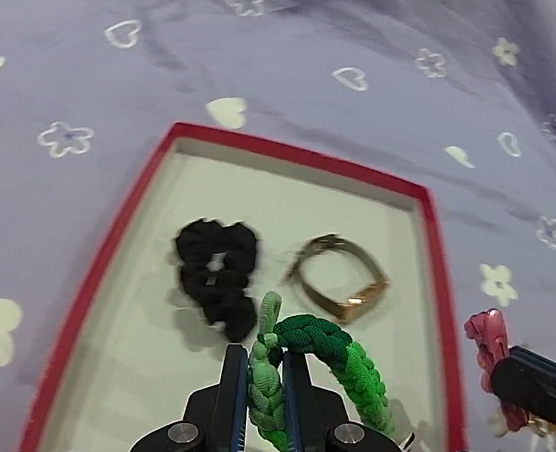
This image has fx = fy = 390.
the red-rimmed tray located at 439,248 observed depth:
0.263 m
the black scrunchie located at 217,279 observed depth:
0.206 m
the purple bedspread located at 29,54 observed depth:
0.293 m
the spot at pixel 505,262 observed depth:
0.316 m
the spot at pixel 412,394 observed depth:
0.210 m
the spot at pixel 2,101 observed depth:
0.258 m
